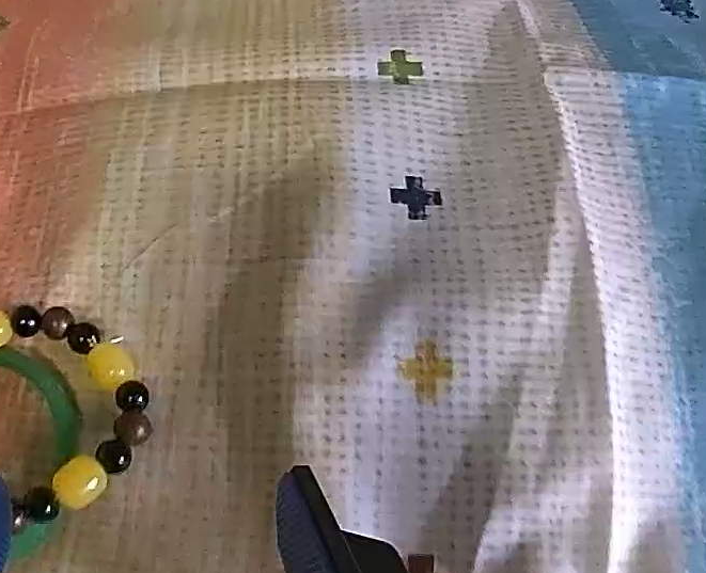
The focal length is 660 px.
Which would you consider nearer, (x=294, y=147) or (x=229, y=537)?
(x=229, y=537)

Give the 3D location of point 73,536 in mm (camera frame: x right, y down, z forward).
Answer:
(-73, 68, 156)

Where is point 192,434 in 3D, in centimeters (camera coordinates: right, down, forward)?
(-4.3, 4.0, 17.2)

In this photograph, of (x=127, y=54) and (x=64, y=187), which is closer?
(x=64, y=187)

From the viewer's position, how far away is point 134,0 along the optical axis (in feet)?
0.856

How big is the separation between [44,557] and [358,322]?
0.359 ft

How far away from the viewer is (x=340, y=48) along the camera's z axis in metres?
0.239

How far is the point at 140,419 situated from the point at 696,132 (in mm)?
219

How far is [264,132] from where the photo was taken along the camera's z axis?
0.219m

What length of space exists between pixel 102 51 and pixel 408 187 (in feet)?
0.458

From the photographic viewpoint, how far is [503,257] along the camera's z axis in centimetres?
19.6

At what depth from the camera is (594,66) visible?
0.234 metres

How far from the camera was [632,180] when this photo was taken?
21.0 centimetres

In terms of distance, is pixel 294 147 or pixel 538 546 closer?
pixel 538 546

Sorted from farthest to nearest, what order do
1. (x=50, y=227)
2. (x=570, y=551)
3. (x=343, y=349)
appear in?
1. (x=50, y=227)
2. (x=343, y=349)
3. (x=570, y=551)

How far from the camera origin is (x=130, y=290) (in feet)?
0.631

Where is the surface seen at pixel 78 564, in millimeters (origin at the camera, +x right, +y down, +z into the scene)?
(-70, 75, 152)

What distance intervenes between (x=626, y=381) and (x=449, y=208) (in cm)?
7.5

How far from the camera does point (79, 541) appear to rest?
156 mm

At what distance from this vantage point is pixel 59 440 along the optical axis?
0.168 metres

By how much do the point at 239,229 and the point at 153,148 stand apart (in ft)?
0.159

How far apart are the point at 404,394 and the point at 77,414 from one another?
0.092m

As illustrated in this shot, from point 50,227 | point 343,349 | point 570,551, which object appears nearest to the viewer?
point 570,551
